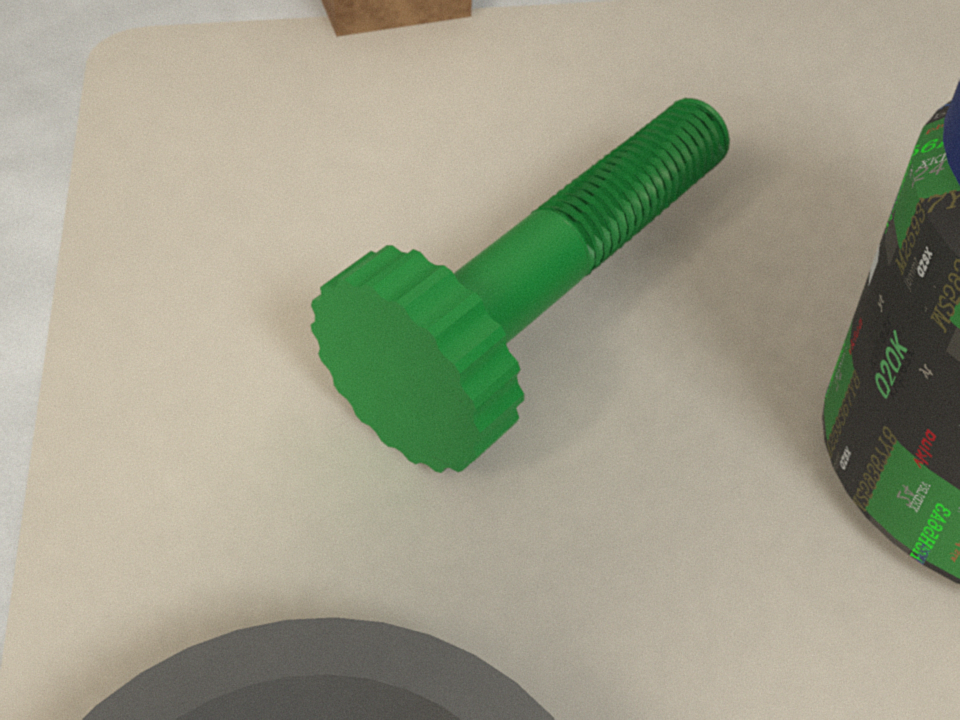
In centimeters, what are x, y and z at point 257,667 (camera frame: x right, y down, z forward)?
(-3.7, 5.2, 20.0)

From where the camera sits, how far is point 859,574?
244 mm

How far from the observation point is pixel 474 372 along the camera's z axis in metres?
0.230

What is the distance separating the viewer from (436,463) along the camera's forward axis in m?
0.253

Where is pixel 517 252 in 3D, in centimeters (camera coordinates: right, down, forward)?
(0.8, -2.3, 25.8)

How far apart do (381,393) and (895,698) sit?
0.386 feet

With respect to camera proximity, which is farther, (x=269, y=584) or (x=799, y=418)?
(x=799, y=418)

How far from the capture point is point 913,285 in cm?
21.3

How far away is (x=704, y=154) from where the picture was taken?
295 millimetres

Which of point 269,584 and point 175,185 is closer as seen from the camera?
point 269,584

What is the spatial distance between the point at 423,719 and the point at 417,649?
0.012 meters

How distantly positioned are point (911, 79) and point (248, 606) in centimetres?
26.0

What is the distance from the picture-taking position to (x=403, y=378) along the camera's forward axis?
0.242m

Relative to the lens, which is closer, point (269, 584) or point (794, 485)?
point (269, 584)

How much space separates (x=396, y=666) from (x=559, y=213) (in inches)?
4.45

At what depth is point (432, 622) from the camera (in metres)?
0.234

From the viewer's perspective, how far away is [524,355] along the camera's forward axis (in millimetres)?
284
